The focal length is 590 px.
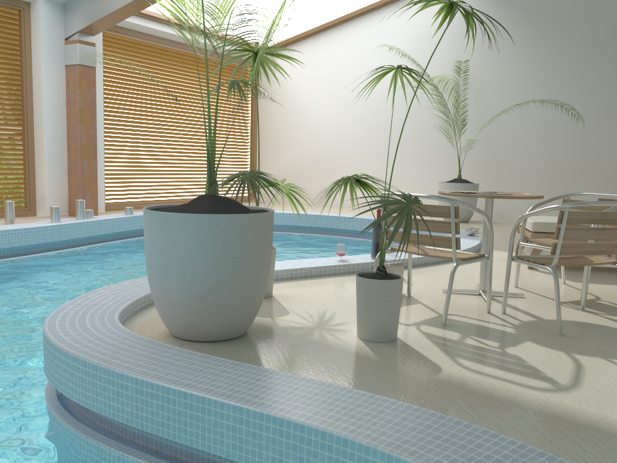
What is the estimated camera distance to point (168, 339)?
9.61 ft

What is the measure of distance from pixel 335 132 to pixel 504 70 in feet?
11.3

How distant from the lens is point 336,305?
12.3 ft

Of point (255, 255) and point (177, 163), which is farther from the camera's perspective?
point (177, 163)

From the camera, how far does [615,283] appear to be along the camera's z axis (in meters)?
4.77

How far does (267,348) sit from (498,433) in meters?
1.29

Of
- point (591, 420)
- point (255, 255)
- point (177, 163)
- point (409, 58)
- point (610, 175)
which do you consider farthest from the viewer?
point (177, 163)

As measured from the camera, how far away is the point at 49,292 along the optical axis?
4994 mm

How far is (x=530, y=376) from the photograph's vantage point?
256 centimetres

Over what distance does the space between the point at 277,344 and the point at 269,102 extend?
10.4 m

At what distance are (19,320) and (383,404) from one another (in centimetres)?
309

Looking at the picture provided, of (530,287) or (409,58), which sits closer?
(530,287)

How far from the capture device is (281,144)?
12688mm

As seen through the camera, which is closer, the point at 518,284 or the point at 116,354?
the point at 116,354

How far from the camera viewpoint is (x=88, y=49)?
336 inches

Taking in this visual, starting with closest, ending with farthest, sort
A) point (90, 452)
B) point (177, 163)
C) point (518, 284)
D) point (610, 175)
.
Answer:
point (90, 452) → point (518, 284) → point (610, 175) → point (177, 163)

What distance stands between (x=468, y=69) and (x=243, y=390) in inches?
362

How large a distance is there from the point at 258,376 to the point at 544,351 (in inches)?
59.9

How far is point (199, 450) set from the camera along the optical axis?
7.25 ft

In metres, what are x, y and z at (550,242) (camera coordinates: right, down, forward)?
(1.79, 0.08, 4.38)

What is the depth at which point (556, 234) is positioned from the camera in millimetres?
3248

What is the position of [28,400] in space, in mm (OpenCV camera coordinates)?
(-1318, 797, 2766)

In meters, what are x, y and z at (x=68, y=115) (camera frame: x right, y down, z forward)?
(-3.51, -1.69, 8.65)
